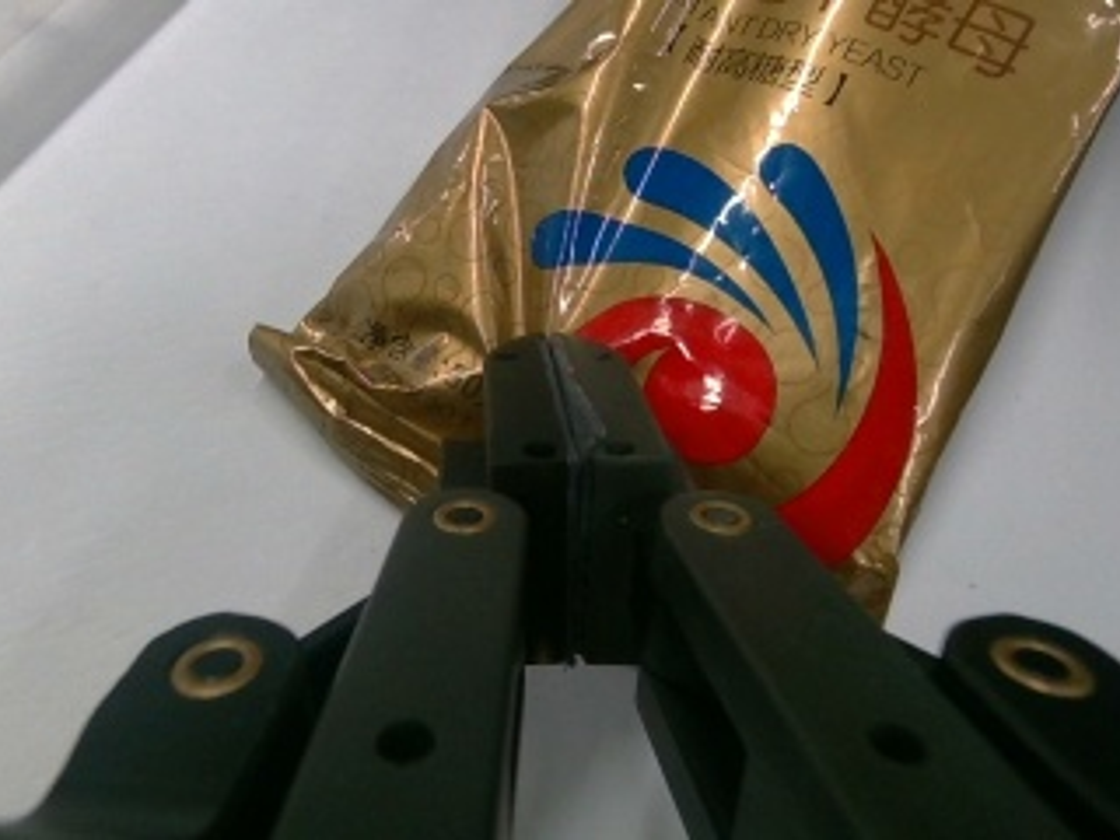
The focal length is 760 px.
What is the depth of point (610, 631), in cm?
7.6
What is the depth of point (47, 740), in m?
0.10
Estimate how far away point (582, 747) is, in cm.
9.6
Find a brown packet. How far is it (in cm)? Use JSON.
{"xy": [740, 187], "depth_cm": 9.3}
